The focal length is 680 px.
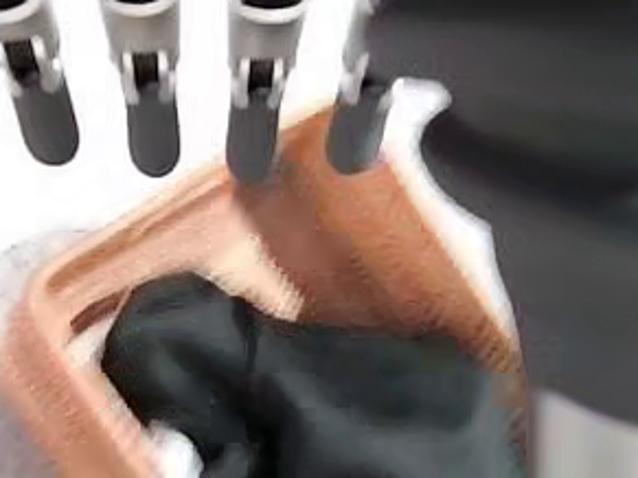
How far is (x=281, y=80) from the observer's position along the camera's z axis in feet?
0.530

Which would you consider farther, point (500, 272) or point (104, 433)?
point (104, 433)

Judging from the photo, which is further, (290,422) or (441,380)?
(441,380)

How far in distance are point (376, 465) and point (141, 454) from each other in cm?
12.3

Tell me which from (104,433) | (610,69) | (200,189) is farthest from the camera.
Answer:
(200,189)

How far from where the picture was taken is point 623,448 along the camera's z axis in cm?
7.1

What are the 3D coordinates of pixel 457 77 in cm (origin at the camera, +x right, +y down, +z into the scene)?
(1.2, -1.3, 6.6)

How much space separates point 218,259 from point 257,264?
0.033m

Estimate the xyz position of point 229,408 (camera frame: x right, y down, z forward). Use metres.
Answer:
(-0.048, 0.091, 0.358)

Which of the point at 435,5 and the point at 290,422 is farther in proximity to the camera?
the point at 290,422

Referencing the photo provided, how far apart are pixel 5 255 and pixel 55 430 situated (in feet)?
0.616

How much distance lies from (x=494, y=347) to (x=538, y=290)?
0.409 metres

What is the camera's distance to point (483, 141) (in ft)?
0.226

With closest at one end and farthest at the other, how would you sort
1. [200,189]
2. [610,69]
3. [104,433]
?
[610,69]
[104,433]
[200,189]

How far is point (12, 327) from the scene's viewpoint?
38.6 centimetres

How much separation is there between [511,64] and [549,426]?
39 millimetres

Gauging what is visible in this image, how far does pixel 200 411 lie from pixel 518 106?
31.5 centimetres

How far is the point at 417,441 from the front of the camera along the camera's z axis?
36.9 centimetres

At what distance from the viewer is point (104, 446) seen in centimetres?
34.2

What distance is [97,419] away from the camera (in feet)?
1.088

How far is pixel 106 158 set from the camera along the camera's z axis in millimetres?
621

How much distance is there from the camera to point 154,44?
14.9 cm

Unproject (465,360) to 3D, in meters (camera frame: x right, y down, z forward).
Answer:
(0.087, 0.073, 0.415)
